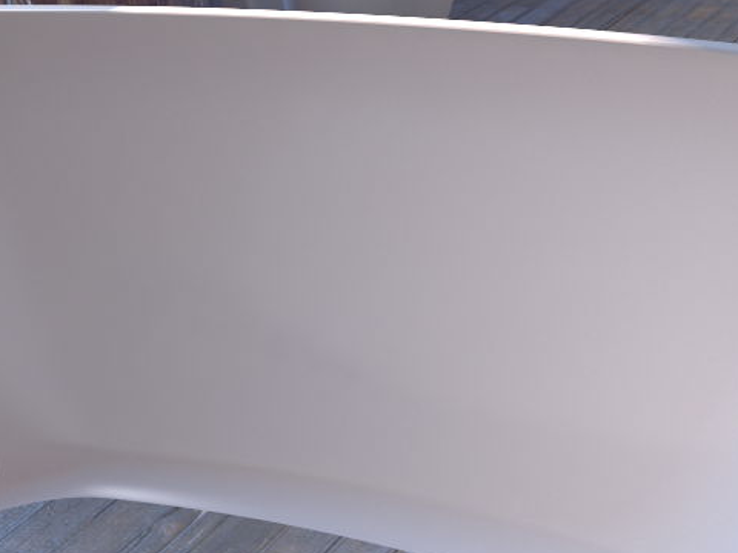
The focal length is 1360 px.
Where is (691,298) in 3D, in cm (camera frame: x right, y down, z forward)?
(39, 3, 161)

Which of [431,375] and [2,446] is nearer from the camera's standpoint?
[431,375]

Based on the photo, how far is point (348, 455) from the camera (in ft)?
6.30

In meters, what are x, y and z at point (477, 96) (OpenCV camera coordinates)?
(0.14, -0.23, 1.71)

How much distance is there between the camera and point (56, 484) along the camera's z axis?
6.79ft

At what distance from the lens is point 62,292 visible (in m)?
2.08

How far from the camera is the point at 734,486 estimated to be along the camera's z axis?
159 centimetres

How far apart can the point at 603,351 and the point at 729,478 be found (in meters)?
0.22

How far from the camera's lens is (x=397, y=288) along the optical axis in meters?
1.84

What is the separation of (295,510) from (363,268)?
1.19 ft

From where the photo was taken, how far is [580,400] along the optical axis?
172 cm

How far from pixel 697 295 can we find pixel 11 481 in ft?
3.52

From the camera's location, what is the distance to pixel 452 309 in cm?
181

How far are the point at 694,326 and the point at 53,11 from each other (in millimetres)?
1007

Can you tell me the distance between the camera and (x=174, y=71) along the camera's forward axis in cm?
193

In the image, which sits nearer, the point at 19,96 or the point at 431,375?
the point at 431,375

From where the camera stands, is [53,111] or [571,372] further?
[53,111]

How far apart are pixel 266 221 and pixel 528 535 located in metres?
0.56

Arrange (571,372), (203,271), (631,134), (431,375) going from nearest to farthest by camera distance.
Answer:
(631,134), (571,372), (431,375), (203,271)

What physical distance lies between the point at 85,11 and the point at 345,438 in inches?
27.5

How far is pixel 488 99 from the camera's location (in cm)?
171

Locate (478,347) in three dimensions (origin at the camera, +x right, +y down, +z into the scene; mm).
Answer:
(145, 95, 1795)

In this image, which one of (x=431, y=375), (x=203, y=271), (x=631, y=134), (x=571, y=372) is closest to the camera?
(x=631, y=134)
